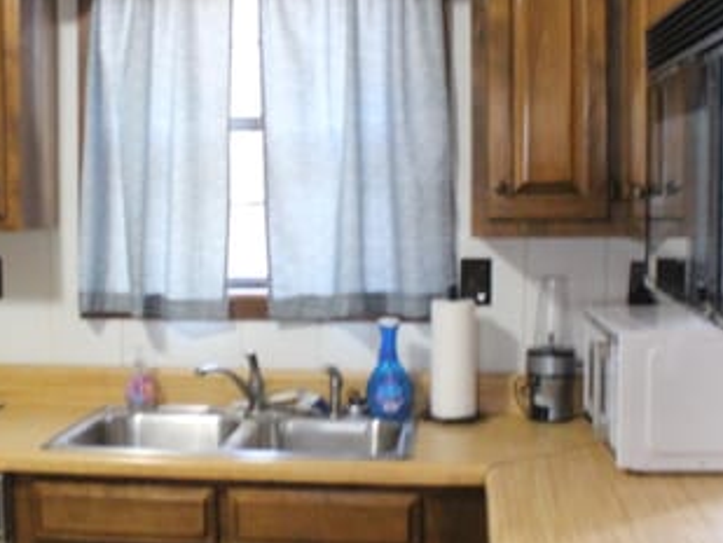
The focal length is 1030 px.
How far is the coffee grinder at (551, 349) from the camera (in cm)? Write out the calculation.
Endpoints: (552, 276), (551, 423)
Real size ≈ 36.5 cm
Size in the image = √((552 − 551)² + (423 − 276)²) = 147 px
Distance = focal length × real size ÷ size in the image = 1030 × 36.5 ÷ 147 = 255.7 cm
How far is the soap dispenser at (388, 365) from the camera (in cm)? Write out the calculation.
Endpoints: (389, 318), (389, 420)
Real size ≈ 25.1 cm
Size in the image = 420 − 318 = 102 px
Distance = focal length × real size ÷ size in the image = 1030 × 25.1 ÷ 102 = 253.5 cm
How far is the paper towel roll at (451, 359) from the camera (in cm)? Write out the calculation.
Endpoints: (454, 298), (453, 421)
Real size ≈ 30.3 cm
Size in the image = √((454 − 453)² + (421 − 298)²) = 123 px
Distance = focal length × real size ÷ size in the image = 1030 × 30.3 ÷ 123 = 253.7 cm
